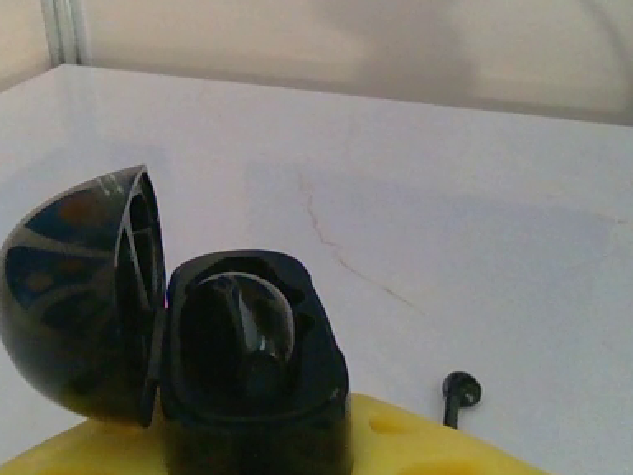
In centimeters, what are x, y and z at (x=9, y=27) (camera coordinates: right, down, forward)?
(-35.4, -24.2, 69.9)

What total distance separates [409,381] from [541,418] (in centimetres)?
5.8

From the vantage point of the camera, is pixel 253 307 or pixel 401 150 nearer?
pixel 253 307

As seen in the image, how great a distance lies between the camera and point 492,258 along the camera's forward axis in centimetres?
40.5

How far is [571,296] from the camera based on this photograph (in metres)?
0.375

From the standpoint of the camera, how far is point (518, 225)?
440mm

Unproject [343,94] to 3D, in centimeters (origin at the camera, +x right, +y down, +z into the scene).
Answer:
(3.0, -15.9, 71.7)

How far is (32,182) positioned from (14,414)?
24.4 centimetres

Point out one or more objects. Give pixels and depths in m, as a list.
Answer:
- open black charging case (253, 375): 0.064 m

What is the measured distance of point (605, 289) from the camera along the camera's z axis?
1.251 feet

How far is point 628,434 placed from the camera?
0.961 ft

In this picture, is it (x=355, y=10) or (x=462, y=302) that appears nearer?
(x=462, y=302)

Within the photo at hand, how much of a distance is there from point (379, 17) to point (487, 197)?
0.925ft

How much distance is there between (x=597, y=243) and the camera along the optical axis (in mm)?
422

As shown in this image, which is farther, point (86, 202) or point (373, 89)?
point (373, 89)

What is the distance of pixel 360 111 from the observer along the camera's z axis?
2.014ft

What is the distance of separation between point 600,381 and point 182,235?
25.2 cm

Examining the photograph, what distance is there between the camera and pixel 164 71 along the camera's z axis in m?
0.771
